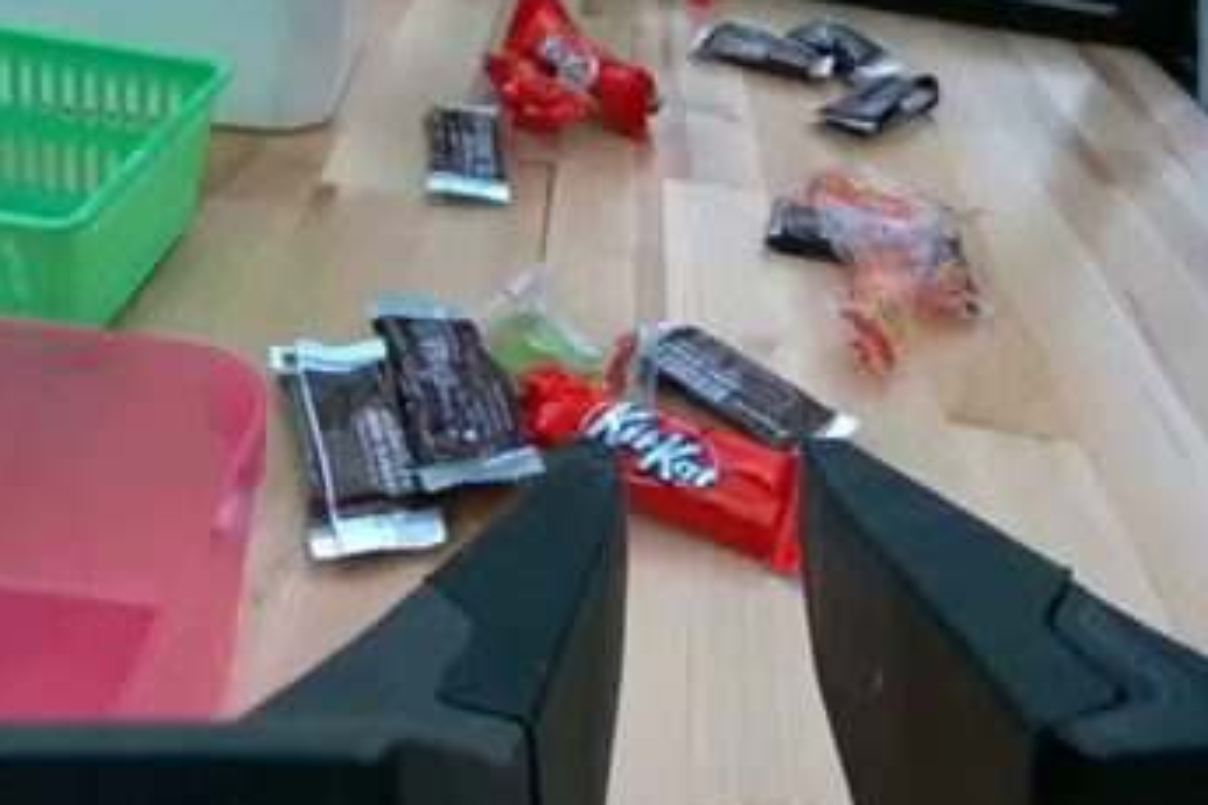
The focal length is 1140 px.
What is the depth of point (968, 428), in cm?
34.8
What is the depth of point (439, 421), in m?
0.298
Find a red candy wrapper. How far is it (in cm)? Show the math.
Position in the image: (709, 474)
Opposite edges: (643, 513), (682, 423)
Span in pixels = sqrt((682 - 643)^2 + (513 - 423)^2) = 98 px
Actual span: about 2.6 cm
Depth = focal length * actual span / span in pixels = 1140 * 2.6 / 98 = 30.2 cm
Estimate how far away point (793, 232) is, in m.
0.427
